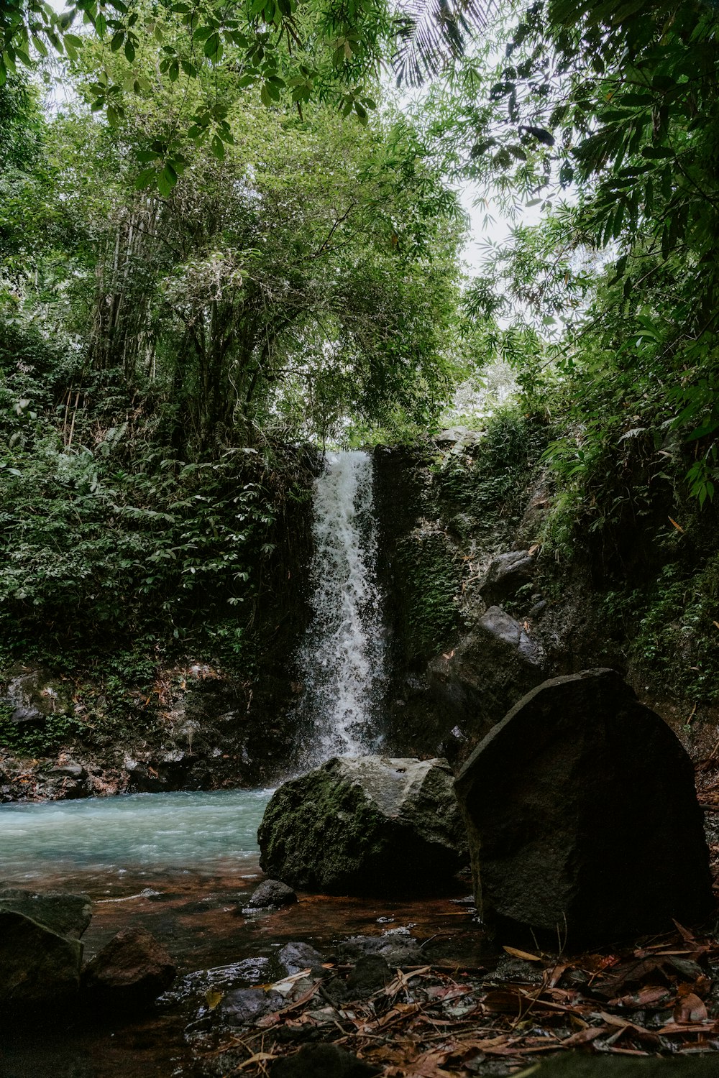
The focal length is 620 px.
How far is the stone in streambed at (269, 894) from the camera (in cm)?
323.8
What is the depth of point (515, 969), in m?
2.082
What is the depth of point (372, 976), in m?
2.096
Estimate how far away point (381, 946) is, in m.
2.439
